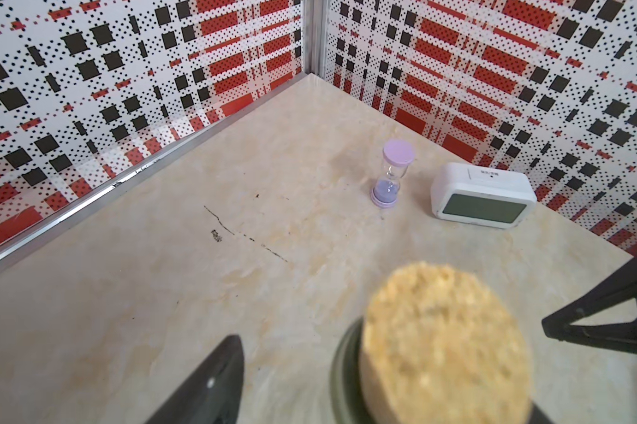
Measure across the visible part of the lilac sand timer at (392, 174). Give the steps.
Real size ≈ 10.5 cm
Edge pixels: (383, 207), (402, 140)
Apparent size = √((402 − 383)² + (207 − 140)²) = 70 px
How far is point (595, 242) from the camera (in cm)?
49.5
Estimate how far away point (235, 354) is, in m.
0.09
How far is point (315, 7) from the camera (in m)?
0.62
